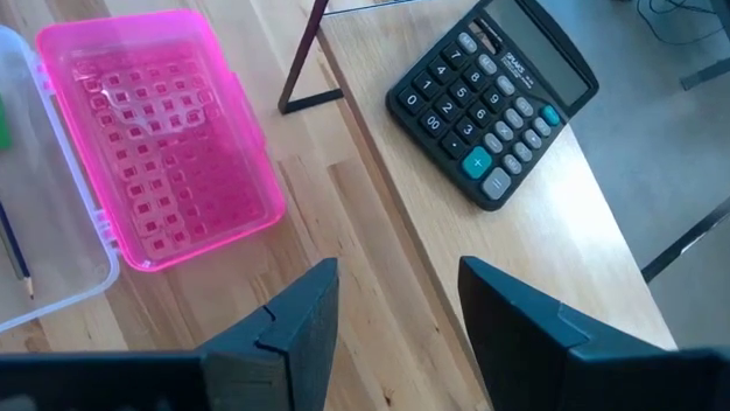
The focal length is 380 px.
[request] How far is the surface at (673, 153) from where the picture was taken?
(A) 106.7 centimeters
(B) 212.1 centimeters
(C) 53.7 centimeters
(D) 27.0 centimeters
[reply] B
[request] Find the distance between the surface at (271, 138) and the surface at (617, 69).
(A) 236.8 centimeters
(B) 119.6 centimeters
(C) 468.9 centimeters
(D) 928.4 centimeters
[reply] A
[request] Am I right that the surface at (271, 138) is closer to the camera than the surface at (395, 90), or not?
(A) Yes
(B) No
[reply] B
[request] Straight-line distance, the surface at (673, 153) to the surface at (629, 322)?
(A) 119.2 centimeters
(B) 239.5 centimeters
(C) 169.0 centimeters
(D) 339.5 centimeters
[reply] B
